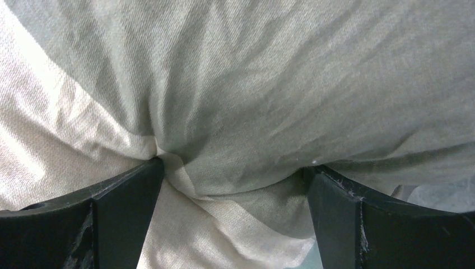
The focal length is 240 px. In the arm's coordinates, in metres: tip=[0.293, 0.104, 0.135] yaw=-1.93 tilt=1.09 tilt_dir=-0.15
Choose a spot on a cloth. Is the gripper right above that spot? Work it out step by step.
Cloth: pixel (252, 89)
Spot straight below the gripper: (232, 163)
Offset right in the image ≈ 0.026 m
Offset up in the image ≈ 0.032 m
Image right, in the arm's axes = (cos(yaw), sin(yaw)) = (cos(-1.93), sin(-1.93)) = (-0.352, -0.936)
Image up, in the arm's axes = (-sin(yaw), cos(yaw)) = (0.936, -0.352)
Move = offset right × image right + offset up × image up = 0.026 × (-0.352, -0.936) + 0.032 × (0.936, -0.352) = (0.021, -0.036) m
Goal = tip + move = (0.293, 0.104) + (0.021, -0.036) = (0.314, 0.068) m
Length of the move = √(0.021² + (-0.036)²) = 0.042 m
Lined up (within 0.02 m)? 0.042 ≥ 0.02, so no
